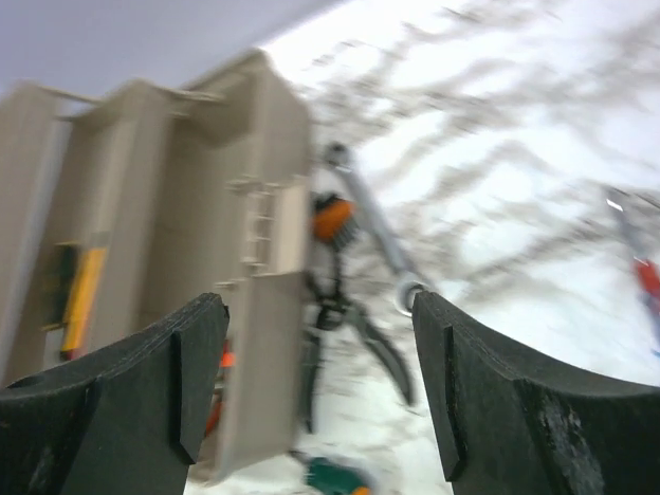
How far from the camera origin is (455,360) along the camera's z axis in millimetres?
102

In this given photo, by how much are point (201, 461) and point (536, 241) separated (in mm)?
343

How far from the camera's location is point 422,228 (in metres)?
0.400

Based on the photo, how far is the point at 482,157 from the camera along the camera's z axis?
38.6 cm

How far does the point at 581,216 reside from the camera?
1.063 feet

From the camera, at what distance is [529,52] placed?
0.389m

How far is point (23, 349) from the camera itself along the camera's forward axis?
46.3 cm

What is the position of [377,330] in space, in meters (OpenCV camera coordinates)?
(0.044, 0.078, 0.391)

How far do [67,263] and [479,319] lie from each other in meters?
0.457

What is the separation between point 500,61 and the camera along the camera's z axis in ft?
1.324

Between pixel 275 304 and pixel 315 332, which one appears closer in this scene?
pixel 275 304

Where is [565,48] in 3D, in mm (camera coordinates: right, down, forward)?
(213, -181, 370)

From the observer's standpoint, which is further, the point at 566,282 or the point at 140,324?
the point at 140,324

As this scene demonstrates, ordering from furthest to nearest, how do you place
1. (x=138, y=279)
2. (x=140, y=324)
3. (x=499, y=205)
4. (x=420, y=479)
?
(x=140, y=324), (x=138, y=279), (x=499, y=205), (x=420, y=479)

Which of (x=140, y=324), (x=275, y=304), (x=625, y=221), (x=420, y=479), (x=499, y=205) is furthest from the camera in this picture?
(x=140, y=324)

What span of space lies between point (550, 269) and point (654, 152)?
4.52 inches

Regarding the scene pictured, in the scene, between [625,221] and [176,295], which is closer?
[625,221]

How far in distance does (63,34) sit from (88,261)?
0.398m

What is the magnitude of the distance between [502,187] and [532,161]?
0.033 metres

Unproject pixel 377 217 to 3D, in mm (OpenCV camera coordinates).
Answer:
(49, -31, 430)

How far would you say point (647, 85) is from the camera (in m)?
0.323

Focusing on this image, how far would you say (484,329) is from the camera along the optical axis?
0.339ft

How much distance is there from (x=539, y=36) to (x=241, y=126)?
0.368 m
